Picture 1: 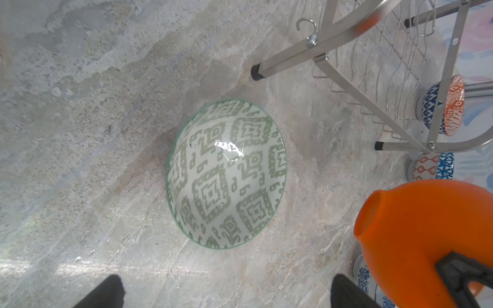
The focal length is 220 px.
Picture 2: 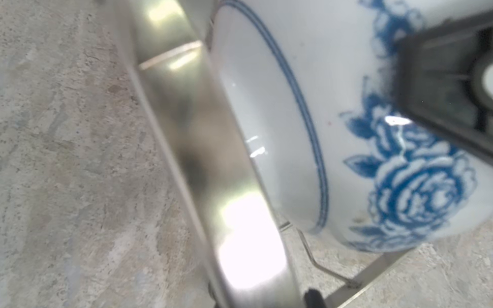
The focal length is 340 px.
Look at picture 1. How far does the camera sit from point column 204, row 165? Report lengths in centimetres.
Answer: The camera is separated from point column 204, row 165 by 21.8 cm.
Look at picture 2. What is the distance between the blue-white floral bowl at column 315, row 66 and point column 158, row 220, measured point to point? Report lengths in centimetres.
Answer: A string stretched from the blue-white floral bowl at column 315, row 66 to point column 158, row 220 would measure 14.4 cm.
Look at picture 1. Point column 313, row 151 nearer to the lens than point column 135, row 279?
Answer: no
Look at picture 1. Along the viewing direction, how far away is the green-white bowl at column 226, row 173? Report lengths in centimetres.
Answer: The green-white bowl at column 226, row 173 lies at roughly 23.2 cm from the camera.
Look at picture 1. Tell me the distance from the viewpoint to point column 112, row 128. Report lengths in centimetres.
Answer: Point column 112, row 128 has a depth from the camera of 17.1 cm.
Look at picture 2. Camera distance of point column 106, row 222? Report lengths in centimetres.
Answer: The estimated depth of point column 106, row 222 from the camera is 18.8 cm.
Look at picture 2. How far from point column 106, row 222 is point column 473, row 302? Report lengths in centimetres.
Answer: distance from point column 473, row 302 to point column 106, row 222 is roughly 23.9 cm
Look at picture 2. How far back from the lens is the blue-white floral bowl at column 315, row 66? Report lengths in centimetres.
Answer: The blue-white floral bowl at column 315, row 66 lies at roughly 7.4 cm from the camera.
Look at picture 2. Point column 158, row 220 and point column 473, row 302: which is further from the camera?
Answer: Measured from the camera, the farther of point column 158, row 220 and point column 473, row 302 is point column 473, row 302.
